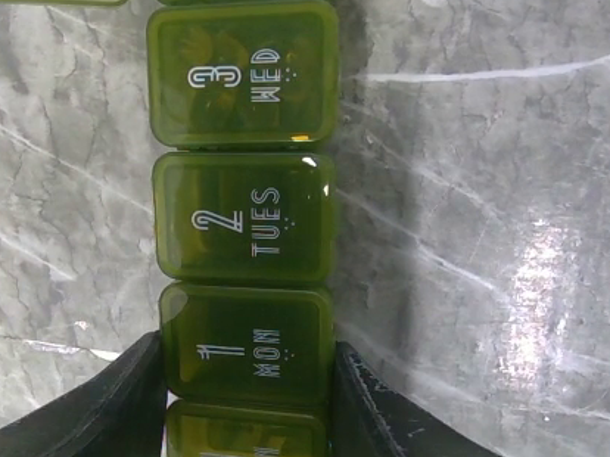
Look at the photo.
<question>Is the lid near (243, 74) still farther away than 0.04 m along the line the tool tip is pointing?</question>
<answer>No</answer>
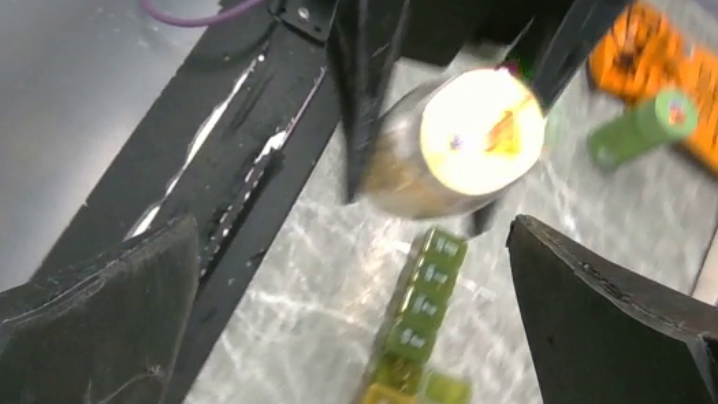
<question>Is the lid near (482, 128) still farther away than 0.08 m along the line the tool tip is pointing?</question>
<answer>No</answer>
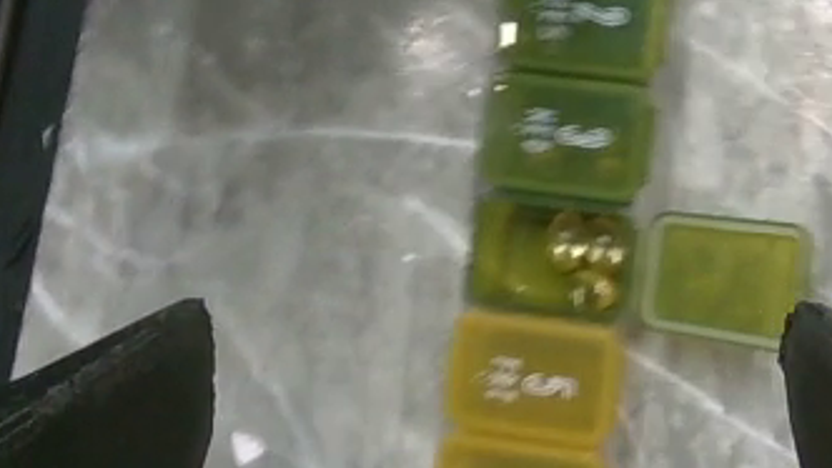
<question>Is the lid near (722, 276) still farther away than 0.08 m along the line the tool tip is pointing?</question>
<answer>No</answer>
